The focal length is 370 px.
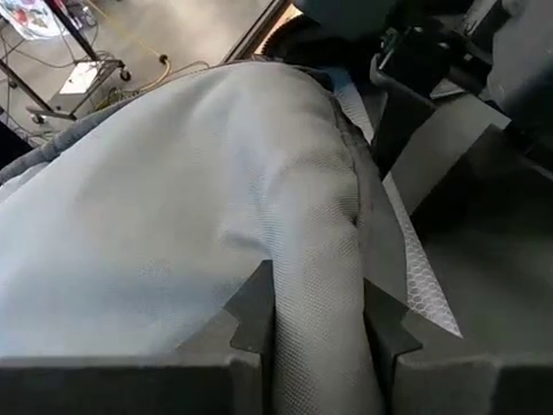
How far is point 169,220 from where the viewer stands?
158 mm

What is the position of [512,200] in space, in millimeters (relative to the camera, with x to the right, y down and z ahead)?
(130, -4, 207)

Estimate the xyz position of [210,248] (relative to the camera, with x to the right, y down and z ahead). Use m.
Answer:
(-0.025, 0.015, 0.141)

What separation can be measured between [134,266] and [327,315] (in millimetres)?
102

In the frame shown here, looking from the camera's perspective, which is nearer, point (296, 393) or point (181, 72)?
point (296, 393)

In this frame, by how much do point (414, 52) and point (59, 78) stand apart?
11.743 feet

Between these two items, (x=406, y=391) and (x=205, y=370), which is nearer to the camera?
(x=205, y=370)

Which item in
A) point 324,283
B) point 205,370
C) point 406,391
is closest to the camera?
point 205,370

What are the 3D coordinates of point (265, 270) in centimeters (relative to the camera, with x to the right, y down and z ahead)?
(-0.3, 1.6, 9.5)

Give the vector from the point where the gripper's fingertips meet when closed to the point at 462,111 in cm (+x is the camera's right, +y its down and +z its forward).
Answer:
(10.9, -8.1, 12.7)

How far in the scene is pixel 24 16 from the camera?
12.545 feet

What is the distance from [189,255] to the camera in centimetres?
14.4

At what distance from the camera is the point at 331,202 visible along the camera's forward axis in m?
0.10

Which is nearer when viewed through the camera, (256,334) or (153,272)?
(256,334)

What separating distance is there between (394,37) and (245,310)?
14.0cm

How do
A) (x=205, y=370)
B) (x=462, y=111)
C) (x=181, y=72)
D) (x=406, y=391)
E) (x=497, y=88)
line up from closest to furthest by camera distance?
(x=205, y=370), (x=406, y=391), (x=497, y=88), (x=462, y=111), (x=181, y=72)

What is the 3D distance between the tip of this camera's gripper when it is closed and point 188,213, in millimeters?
66

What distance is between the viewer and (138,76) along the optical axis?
2.83 meters

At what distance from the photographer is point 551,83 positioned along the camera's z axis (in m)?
0.11

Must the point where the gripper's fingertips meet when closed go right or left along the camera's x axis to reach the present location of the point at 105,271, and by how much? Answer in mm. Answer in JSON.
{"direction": "left", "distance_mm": 81}

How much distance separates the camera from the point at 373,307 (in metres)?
0.08

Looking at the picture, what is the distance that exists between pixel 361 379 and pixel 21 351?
0.16 meters

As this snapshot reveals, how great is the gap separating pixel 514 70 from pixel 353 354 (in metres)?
0.10

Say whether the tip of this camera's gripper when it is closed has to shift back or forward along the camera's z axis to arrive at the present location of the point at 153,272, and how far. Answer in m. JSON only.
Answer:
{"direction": "forward", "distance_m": 0.037}

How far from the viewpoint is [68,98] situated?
270.1 centimetres

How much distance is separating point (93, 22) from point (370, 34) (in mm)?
4633

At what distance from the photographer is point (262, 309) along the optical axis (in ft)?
0.24
